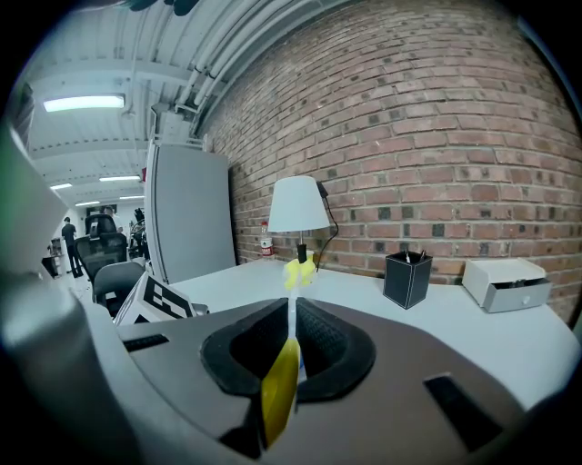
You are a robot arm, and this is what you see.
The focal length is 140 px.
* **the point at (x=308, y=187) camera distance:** 0.41 m
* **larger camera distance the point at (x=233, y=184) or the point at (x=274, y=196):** The point at (x=233, y=184)
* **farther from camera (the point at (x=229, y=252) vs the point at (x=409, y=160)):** The point at (x=229, y=252)
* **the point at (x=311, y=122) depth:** 0.54 m
